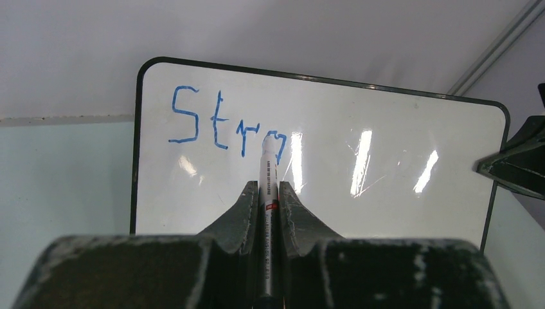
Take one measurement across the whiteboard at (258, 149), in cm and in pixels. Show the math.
Actual span ≈ 39.2 cm
Endpoints: (134, 144), (477, 159)
Span in the image = √((477 - 134)² + (159 - 144)²) = 343 px
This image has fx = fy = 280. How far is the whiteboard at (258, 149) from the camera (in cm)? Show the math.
Distance = focal length · actual span / span in the image = 280 · 39.2 / 343 = 32.0 cm
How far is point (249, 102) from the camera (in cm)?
28.9
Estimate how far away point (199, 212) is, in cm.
29.6
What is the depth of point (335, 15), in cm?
48.7
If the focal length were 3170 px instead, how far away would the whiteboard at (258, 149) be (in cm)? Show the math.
Distance = focal length · actual span / span in the image = 3170 · 39.2 / 343 = 362.3 cm
